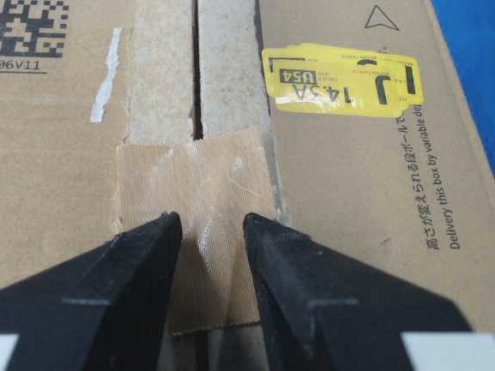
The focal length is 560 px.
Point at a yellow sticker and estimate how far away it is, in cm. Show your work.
Location: (379, 85)
Opposite edges: (265, 75), (420, 84)
Apparent size = √((420 - 265)² + (84 - 75)²) = 155 px
True size ≈ 6.1 cm
Distance = focal length × true size / apparent size = 560 × 6.1 / 155 = 22.0 cm
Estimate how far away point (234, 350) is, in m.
0.17
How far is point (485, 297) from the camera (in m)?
0.17
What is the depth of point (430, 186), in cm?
19.1
